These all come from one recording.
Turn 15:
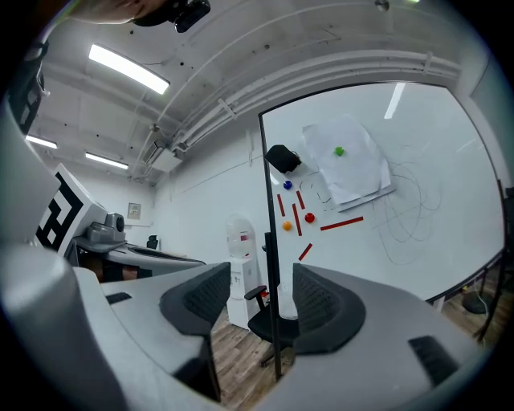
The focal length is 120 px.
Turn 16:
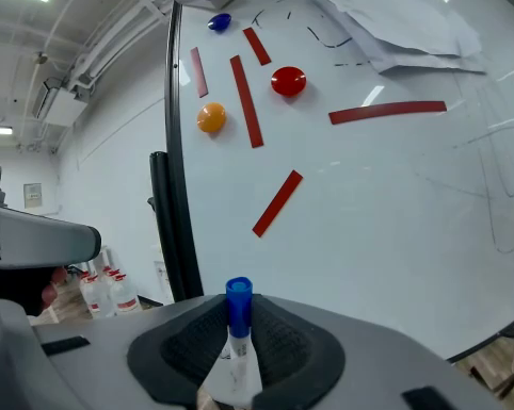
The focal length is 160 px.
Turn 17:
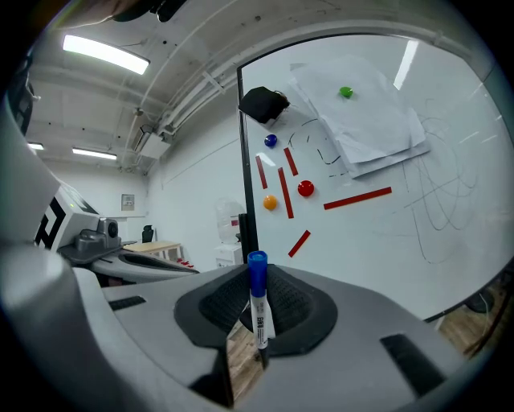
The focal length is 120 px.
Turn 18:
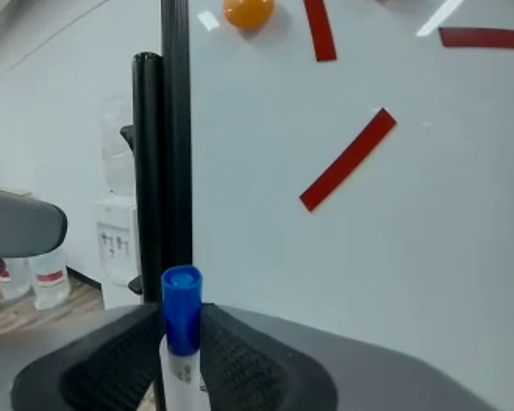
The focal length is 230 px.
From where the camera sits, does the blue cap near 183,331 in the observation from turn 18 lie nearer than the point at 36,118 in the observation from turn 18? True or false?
true

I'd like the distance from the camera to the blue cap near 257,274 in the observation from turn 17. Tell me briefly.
Roughly 0.10 meters.

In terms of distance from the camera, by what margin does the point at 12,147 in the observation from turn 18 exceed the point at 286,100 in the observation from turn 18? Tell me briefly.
The point at 12,147 in the observation from turn 18 sits 1.43 meters further back.

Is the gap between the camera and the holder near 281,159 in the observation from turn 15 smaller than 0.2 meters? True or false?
false

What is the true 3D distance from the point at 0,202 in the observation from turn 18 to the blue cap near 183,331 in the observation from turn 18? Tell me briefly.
My estimate is 0.10 meters.

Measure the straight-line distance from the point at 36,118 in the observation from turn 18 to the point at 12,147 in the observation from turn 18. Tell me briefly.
Around 0.73 meters.

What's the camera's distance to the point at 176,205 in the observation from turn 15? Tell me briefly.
2.65 meters or so.

